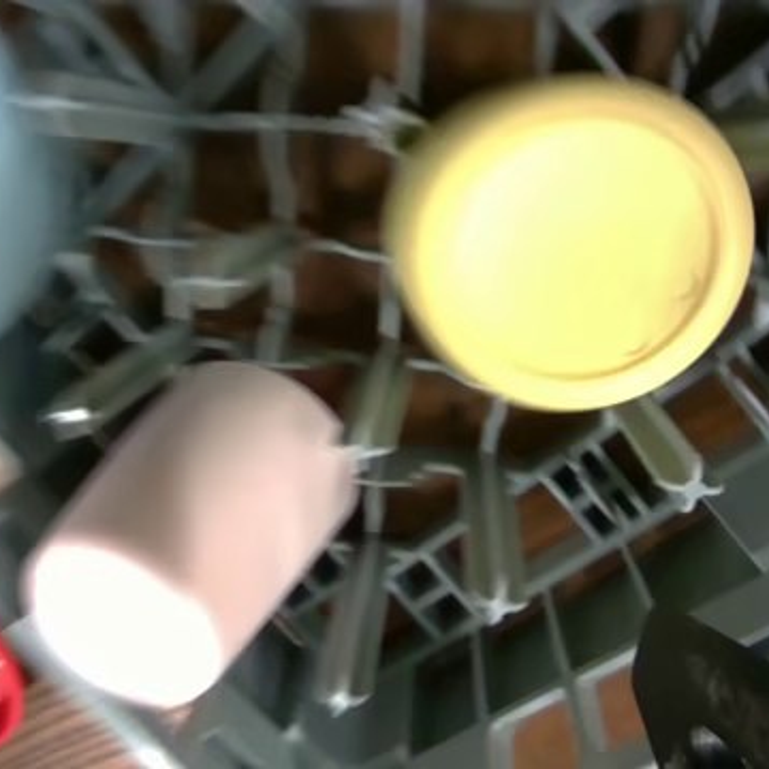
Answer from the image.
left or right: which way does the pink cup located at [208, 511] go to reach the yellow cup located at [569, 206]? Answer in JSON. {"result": "right"}
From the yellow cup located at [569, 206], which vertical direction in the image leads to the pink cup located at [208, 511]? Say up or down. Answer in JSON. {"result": "down"}
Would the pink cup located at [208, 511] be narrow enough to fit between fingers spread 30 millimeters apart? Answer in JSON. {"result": false}
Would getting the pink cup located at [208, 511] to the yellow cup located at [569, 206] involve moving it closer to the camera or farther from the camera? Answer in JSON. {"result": "closer"}
